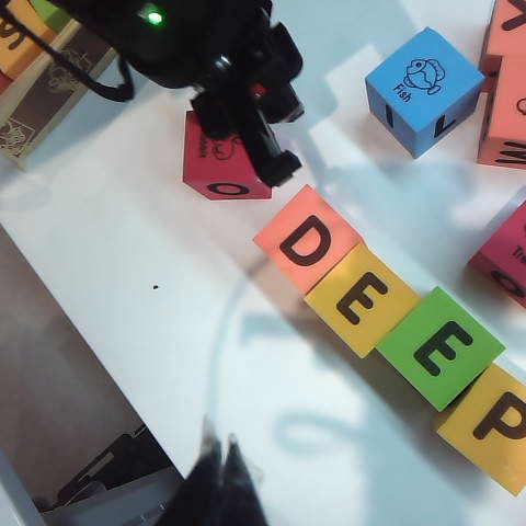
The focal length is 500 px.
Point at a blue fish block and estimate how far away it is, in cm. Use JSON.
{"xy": [424, 90], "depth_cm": 30.4}
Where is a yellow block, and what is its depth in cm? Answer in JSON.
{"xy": [502, 426], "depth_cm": 26.9}
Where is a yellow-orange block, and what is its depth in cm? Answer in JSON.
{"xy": [13, 52], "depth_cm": 39.0}
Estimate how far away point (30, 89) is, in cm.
39.3
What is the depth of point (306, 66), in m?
0.381
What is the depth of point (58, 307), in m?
1.308
